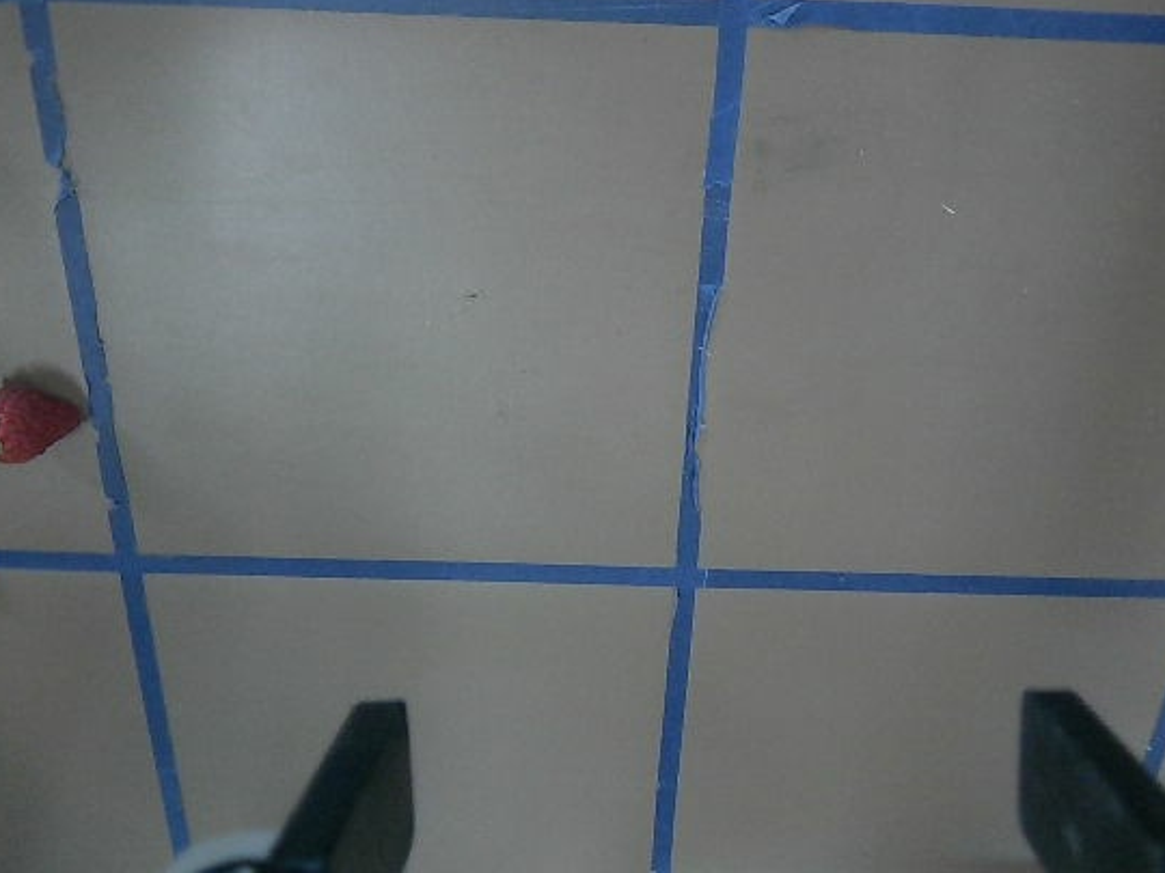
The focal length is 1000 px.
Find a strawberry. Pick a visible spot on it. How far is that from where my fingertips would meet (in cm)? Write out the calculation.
Where the fingertips would meet: pixel (709, 719), depth: about 16.0 cm
Strawberry: pixel (18, 421), depth: about 37.8 cm
Forward = object depth - fingertip depth = 37.8 - 16.0 = 21.8 cm
Right of the fingertips: about -24.5 cm
Down from the fingertips: about -3.4 cm
Straight-line distance = sqrt(forward^2 + right^2 + down^2) = sqrt(21.8^2 + (-24.5)^2 + (-3.4)^2) = 33.0 cm
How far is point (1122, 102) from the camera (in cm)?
36.2
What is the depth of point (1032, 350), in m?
0.400
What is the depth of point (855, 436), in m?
0.414
